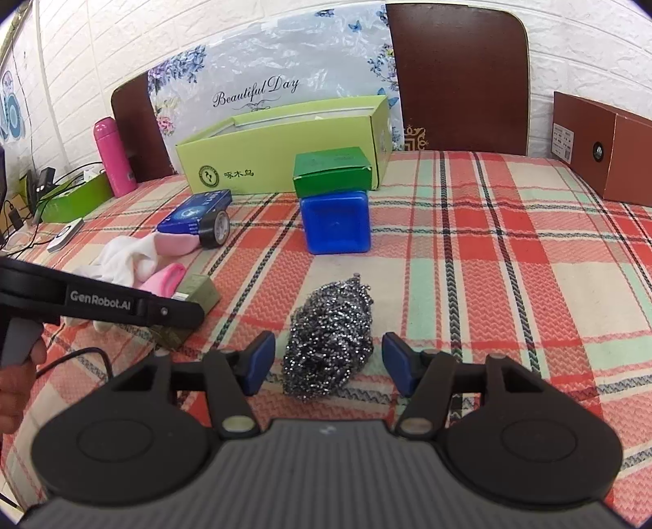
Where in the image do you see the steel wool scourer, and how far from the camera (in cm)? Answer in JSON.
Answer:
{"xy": [330, 333], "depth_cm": 13.6}

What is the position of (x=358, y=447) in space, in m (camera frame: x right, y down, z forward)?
(0.006, 0.035, 0.050)

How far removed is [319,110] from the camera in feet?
1.44

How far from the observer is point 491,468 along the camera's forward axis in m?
0.04

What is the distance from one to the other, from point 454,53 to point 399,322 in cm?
40.2

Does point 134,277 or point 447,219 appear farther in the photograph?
point 447,219

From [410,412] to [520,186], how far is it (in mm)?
342

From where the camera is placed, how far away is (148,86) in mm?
477

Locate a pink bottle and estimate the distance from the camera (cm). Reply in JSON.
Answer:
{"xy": [113, 157], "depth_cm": 54.0}

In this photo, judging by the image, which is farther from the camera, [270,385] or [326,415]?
[270,385]

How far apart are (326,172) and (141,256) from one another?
7.17 inches

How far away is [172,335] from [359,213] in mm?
165

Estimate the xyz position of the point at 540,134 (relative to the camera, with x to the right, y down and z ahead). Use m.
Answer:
(0.350, -0.210, 0.372)

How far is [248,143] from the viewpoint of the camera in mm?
341

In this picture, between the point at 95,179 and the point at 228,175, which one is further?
the point at 95,179

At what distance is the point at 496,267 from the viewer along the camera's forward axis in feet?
0.70

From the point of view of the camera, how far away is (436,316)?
189 millimetres

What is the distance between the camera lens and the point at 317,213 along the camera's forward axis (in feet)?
0.79

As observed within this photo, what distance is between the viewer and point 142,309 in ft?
0.44
